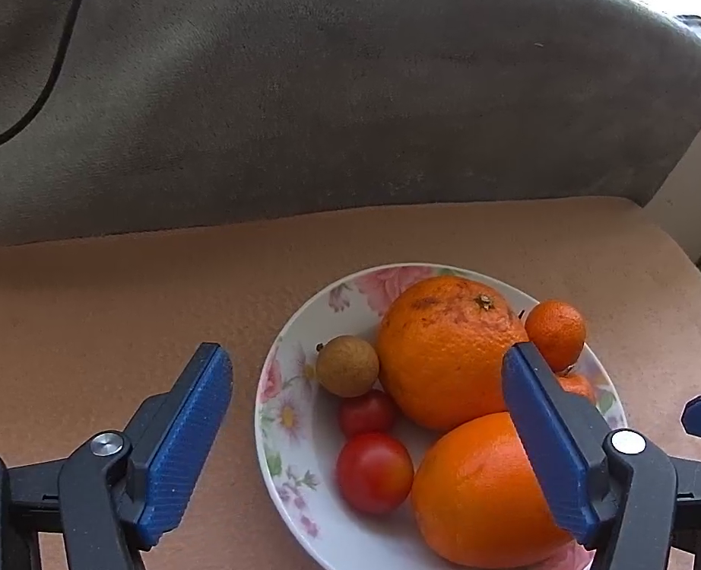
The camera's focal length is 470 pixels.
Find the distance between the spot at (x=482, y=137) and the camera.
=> 0.277 meters.
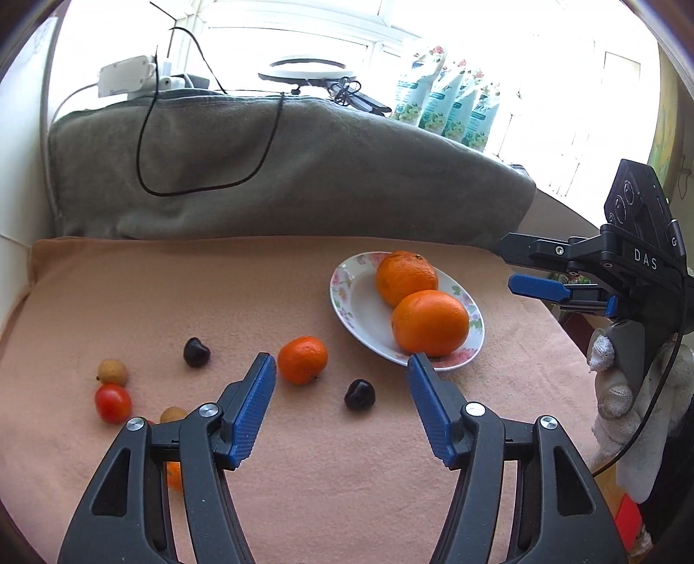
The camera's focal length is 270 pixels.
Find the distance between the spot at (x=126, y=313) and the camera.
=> 0.211 meters.
